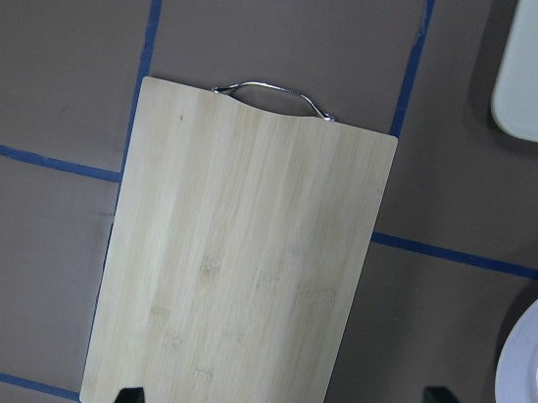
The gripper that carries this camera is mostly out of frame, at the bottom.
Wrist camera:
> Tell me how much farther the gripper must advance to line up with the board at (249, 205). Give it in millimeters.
278 millimetres
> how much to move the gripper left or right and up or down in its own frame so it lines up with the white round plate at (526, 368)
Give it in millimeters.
Right 247 millimetres and down 93 millimetres
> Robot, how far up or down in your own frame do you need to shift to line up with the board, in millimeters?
Up 57 millimetres
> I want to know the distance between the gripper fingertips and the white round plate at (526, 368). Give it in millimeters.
365 millimetres
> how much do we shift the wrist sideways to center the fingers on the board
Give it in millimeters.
Left 10 millimetres
